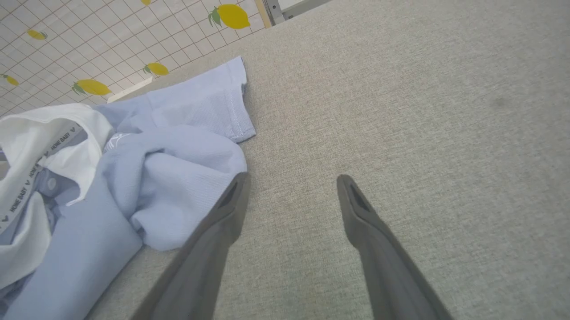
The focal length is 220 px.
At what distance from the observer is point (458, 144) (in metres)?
0.146

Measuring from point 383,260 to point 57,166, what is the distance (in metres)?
0.277

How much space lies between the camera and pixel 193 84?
0.246 meters

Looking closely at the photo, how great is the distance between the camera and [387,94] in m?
0.179

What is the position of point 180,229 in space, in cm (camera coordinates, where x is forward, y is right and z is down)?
(14.4, -7.0, 4.6)

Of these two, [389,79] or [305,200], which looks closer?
[305,200]

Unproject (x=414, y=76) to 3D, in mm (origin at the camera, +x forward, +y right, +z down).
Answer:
(182, 107, -70)

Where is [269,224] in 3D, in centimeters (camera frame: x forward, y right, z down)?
(15.3, -1.2, 4.5)

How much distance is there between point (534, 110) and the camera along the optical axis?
0.143 metres

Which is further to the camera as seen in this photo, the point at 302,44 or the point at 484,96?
the point at 302,44

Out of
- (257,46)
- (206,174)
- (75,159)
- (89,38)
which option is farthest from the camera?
(89,38)

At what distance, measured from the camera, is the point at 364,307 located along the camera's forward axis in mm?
120

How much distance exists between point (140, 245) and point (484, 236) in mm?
228

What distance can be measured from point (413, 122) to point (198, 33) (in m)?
0.769

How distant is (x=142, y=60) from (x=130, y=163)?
784 millimetres

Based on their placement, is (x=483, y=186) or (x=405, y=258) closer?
(x=405, y=258)

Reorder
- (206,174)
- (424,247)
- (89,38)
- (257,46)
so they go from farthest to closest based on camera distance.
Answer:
(89,38)
(257,46)
(206,174)
(424,247)

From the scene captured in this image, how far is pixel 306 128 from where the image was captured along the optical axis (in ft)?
0.597

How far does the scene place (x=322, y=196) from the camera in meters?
0.154

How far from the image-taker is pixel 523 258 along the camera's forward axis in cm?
11.0

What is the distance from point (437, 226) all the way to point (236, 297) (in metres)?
0.129

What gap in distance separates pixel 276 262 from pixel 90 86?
40.04 inches

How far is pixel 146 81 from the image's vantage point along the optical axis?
798 mm
